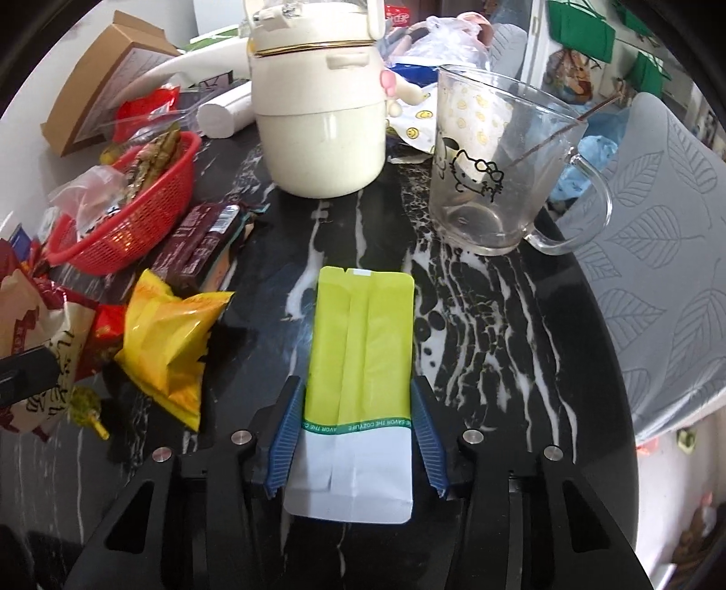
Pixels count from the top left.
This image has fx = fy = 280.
Input: Can you tell how far the spot at pixel (567,417) is from the camera?
Output: I'd say 11 cm.
Input: Locate a yellow packet and estimate the distance from the camera (centimeters).
Output: (169,345), 11 cm
